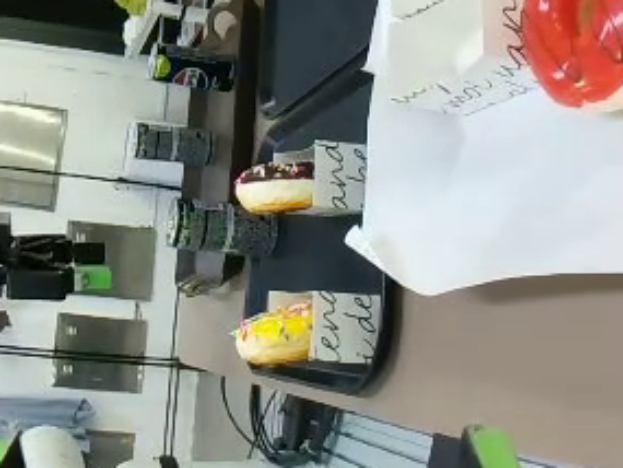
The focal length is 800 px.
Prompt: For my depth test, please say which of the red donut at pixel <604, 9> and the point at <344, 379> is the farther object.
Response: The point at <344, 379>.

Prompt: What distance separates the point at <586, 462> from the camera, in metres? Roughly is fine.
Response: 0.37 metres.

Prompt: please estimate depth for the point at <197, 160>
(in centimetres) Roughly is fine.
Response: 98 centimetres.

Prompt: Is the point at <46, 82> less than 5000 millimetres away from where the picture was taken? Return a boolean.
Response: True

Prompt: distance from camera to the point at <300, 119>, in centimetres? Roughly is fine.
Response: 74 centimetres.

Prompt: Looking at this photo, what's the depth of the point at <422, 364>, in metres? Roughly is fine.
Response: 0.52 metres.

